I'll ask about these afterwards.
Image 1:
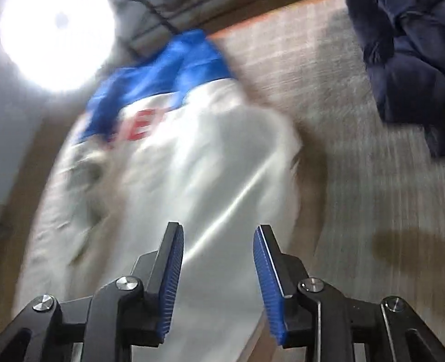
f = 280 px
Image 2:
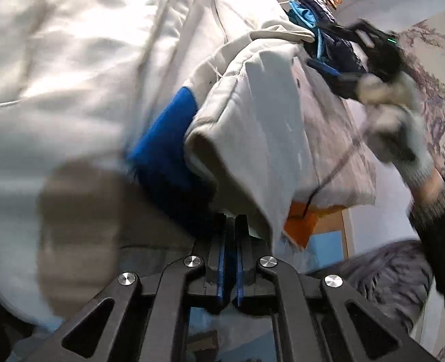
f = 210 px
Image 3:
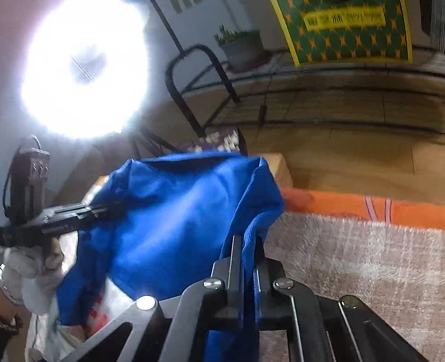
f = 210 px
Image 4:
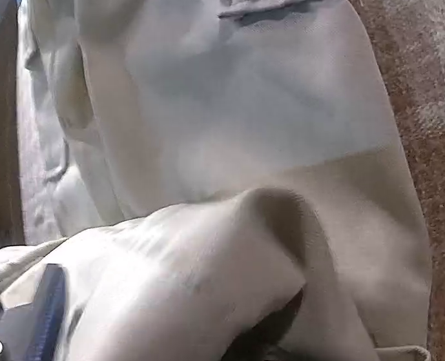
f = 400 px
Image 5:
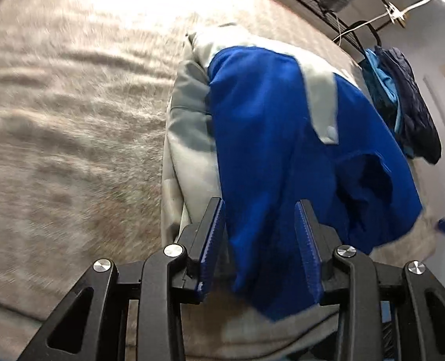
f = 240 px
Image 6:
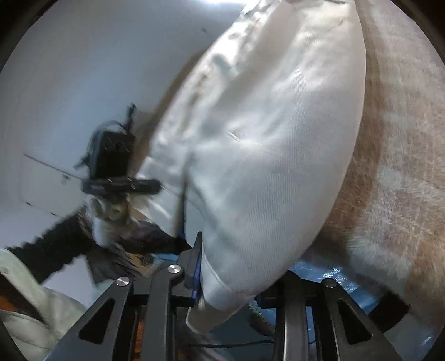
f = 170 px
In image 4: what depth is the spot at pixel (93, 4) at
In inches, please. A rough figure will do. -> 7
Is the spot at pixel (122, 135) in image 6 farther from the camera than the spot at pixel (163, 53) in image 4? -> yes
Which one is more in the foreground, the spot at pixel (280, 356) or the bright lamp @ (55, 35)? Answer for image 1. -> spot at pixel (280, 356)
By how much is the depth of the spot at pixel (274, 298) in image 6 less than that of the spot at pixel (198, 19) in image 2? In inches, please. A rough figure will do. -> 4
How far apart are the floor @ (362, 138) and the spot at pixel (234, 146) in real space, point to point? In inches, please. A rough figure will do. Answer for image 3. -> 16
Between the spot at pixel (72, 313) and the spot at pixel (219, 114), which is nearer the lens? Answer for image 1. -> spot at pixel (72, 313)
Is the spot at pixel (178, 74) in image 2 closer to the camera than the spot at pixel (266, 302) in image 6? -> no
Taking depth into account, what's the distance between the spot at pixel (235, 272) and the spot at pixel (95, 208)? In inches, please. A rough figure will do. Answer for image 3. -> 8
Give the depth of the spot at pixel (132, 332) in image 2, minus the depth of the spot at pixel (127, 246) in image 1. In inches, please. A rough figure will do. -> -10
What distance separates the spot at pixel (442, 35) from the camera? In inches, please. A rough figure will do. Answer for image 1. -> 4
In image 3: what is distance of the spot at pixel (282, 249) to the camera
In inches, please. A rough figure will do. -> 5
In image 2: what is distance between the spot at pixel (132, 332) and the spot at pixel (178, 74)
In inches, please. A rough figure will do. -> 5
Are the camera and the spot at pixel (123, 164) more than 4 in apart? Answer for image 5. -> yes
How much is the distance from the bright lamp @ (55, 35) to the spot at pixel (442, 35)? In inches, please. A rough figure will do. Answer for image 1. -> 31
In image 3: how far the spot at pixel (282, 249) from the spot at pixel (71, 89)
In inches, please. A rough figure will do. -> 18
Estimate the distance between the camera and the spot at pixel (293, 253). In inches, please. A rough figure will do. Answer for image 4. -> 3
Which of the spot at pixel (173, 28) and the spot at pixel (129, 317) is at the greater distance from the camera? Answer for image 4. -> spot at pixel (173, 28)
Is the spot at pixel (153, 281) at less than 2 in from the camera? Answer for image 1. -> no
